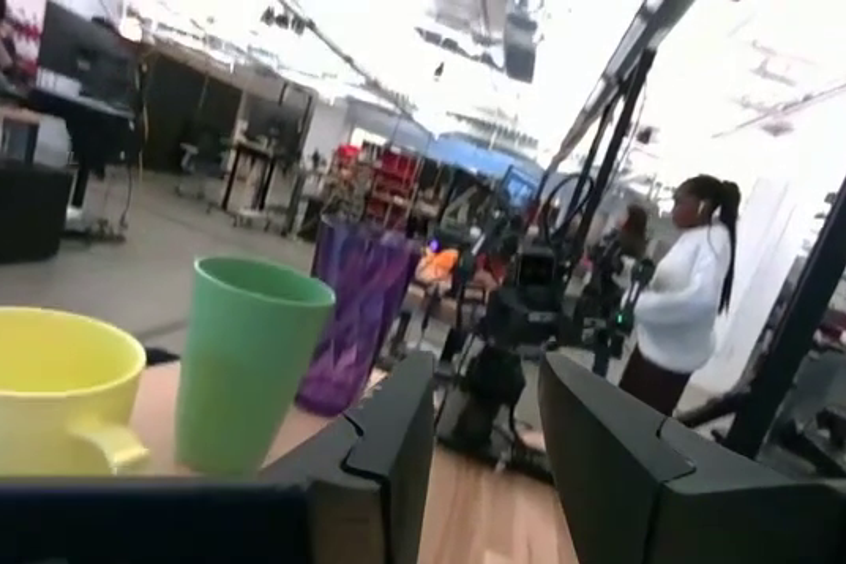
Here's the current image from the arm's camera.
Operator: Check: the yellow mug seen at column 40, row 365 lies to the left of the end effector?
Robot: Yes.
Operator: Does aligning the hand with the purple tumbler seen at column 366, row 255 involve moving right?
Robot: No.
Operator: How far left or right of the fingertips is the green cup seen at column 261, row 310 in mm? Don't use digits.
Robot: One hundred fifteen millimetres to the left.
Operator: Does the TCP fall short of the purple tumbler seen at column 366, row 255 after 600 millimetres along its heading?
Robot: No.
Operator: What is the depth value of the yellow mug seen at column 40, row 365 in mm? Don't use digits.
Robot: Two hundred forty-six millimetres.
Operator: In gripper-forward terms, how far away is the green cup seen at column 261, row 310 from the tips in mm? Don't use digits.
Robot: One hundred sixty-six millimetres.
